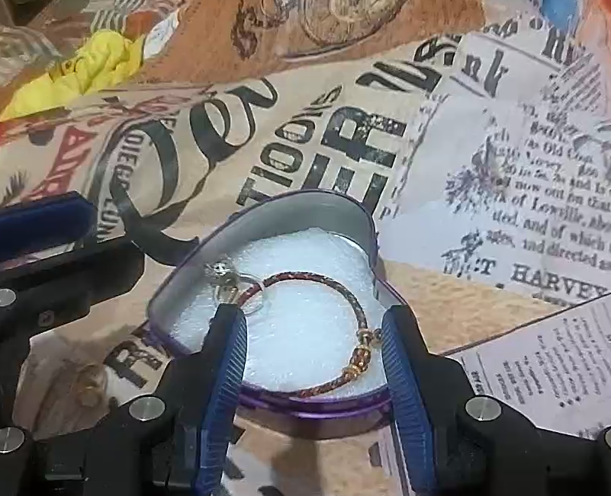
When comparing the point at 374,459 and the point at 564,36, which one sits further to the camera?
the point at 564,36

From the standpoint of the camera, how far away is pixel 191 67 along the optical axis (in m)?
0.51

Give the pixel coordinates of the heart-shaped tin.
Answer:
(278, 311)

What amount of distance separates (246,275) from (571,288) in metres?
0.15

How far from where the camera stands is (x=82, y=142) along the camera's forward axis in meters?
0.30

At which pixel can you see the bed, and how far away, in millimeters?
(590, 174), 219 millimeters

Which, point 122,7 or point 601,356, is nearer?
point 601,356

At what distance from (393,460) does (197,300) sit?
0.323 ft

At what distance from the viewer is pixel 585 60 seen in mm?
316

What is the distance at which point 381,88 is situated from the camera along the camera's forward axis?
267 mm

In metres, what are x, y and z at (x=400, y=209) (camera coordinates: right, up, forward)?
(0.048, 0.019, 0.236)

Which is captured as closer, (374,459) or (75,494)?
(75,494)

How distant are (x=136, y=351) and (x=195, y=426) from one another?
0.425ft

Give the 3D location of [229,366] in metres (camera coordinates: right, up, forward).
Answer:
(-0.017, -0.026, 0.101)

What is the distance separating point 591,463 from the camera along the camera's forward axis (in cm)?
6.7

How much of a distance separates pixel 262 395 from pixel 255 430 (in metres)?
0.03

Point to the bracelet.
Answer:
[323, 311]

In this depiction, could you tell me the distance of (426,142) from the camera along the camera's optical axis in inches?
9.71

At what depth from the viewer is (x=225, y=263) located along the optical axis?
196 mm

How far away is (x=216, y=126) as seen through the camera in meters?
0.31
